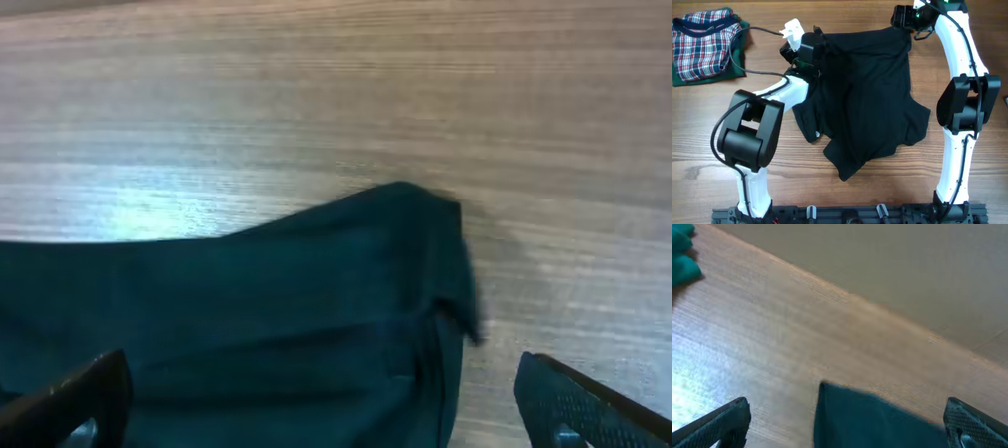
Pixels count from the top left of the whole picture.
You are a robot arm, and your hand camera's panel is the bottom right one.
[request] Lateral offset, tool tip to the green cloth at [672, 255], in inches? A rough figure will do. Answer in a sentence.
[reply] In the left-right direction, the green cloth at [672, 255] is displaced from the claw by 8 in left.
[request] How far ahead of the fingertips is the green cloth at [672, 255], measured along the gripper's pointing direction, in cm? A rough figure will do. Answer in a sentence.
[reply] For the fingertips to be even with the green cloth at [672, 255], the arm must advance 17 cm.
